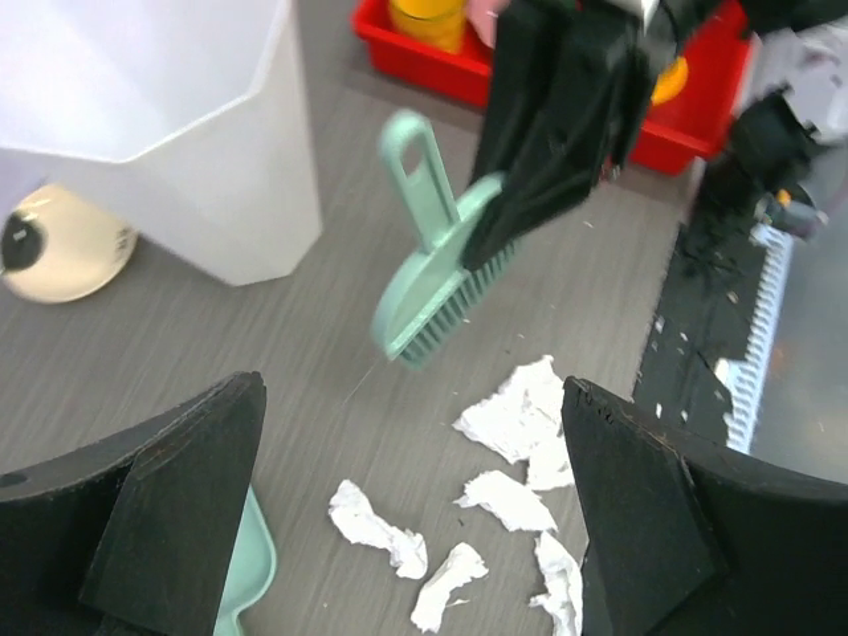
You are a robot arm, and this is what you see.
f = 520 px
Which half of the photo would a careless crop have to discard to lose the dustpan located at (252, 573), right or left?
Left
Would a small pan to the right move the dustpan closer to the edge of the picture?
Yes
